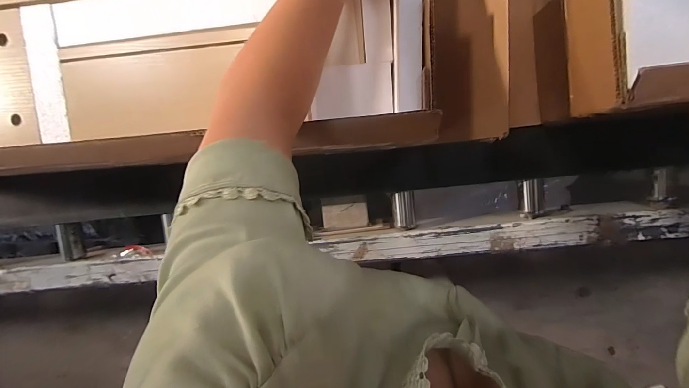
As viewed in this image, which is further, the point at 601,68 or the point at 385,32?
the point at 385,32

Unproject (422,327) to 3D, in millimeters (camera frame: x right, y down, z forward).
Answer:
(73, 125, 300)

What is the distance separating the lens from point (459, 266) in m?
1.37

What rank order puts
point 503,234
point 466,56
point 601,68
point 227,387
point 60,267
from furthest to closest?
point 60,267
point 503,234
point 466,56
point 601,68
point 227,387

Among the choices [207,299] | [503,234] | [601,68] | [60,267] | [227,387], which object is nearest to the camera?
[227,387]

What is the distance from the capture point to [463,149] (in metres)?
0.52

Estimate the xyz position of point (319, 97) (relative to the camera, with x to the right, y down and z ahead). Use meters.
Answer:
(-0.033, -0.127, 0.423)

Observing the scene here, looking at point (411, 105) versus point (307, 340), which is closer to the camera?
point (307, 340)

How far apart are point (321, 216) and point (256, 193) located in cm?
36.4

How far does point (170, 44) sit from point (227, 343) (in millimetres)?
552

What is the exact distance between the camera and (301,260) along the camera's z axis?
18.3 cm

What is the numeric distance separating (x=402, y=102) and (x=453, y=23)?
0.14 meters

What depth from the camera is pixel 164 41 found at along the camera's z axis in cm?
52.2

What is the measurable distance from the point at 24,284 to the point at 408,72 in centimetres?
76.2

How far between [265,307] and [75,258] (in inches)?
24.62

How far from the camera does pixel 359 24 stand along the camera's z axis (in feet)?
1.37

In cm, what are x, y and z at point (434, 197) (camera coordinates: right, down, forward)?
(22.8, 0.8, 81.4)

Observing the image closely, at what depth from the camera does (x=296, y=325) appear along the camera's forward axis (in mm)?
163

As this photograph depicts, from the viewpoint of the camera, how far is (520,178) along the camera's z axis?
1.666 feet

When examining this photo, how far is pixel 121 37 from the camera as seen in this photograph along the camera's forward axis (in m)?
0.46

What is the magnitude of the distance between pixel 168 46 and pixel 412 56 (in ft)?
1.36

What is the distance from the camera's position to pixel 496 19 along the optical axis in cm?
36.3

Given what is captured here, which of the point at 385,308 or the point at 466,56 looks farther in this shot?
the point at 466,56
